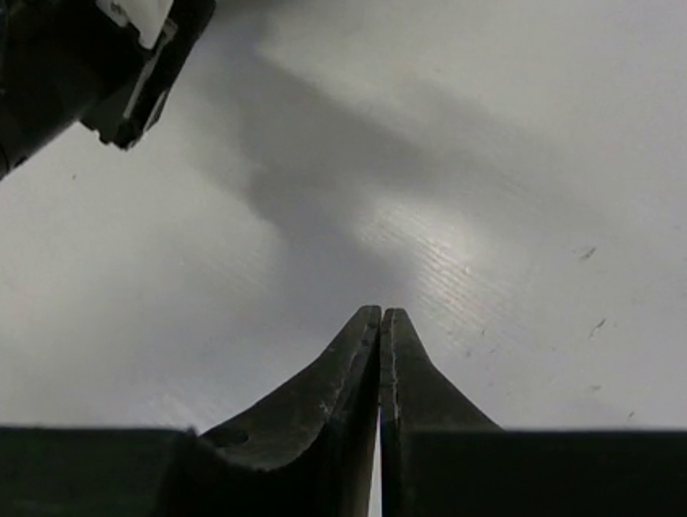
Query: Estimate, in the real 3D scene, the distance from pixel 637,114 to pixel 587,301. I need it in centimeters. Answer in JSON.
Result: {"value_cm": 10.0}
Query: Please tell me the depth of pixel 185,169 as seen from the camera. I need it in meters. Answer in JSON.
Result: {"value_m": 0.407}
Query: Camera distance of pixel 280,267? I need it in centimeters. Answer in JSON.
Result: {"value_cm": 37.1}
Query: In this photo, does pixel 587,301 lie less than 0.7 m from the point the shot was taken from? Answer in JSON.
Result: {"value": true}
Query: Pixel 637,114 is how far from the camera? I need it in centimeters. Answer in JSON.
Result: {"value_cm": 31.1}
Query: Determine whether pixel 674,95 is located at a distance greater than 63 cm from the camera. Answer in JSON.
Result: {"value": false}
